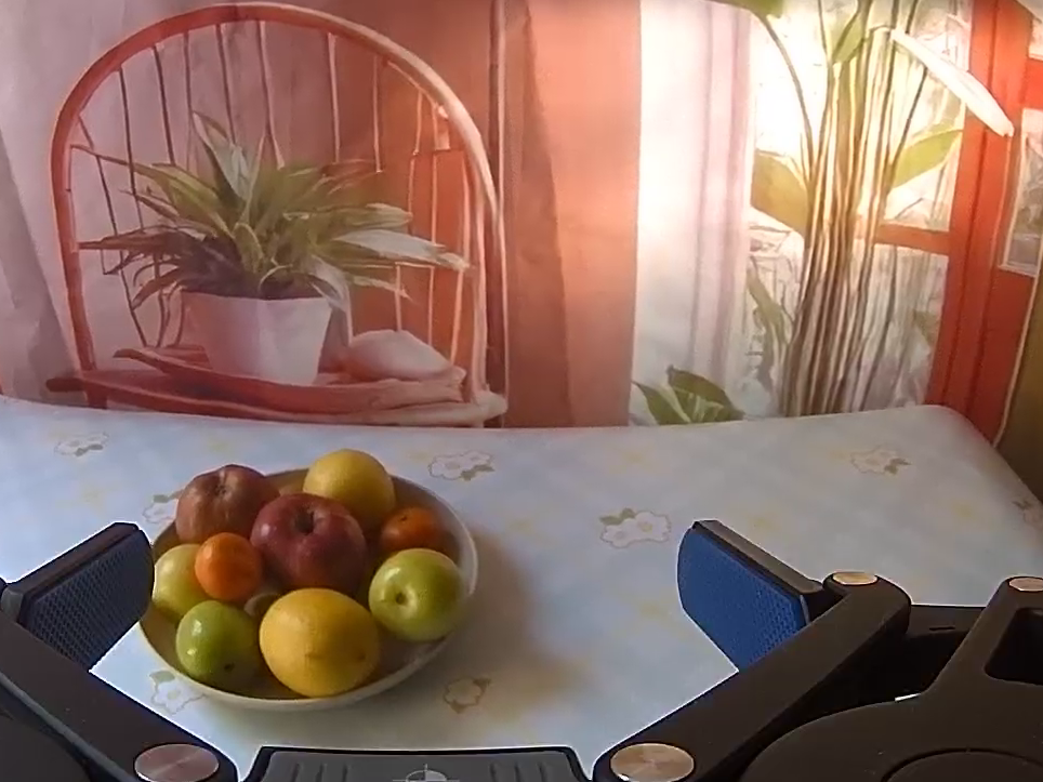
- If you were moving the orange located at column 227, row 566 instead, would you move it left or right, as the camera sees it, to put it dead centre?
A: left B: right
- B
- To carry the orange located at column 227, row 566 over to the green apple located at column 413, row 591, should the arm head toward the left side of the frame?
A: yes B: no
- B
